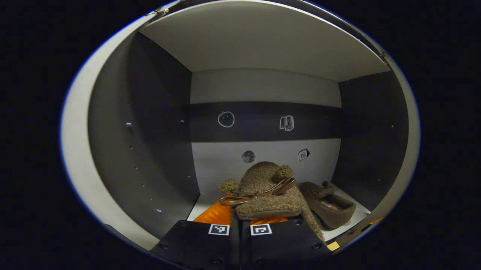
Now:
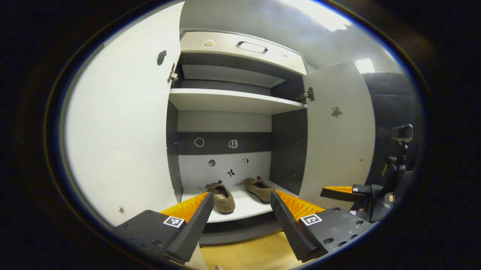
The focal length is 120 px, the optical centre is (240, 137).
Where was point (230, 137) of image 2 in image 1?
[282, 111]
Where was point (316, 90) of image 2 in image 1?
out of view
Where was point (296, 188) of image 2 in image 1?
[374, 201]
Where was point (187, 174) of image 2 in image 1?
[206, 175]
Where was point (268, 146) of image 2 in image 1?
[337, 130]
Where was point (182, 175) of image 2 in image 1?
[198, 177]
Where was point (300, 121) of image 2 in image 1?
[384, 88]
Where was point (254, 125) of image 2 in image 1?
[317, 94]
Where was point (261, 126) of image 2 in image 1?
[328, 97]
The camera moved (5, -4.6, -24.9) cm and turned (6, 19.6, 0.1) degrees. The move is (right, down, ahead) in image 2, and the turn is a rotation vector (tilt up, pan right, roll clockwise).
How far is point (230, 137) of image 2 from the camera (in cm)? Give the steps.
In image 1: (282, 111)
Lens distortion: too large to triangulate
Estimated depth: about 57.5 cm
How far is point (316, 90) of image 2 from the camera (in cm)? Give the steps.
In image 1: out of view, so can't triangulate
Estimated depth: about 34.4 cm
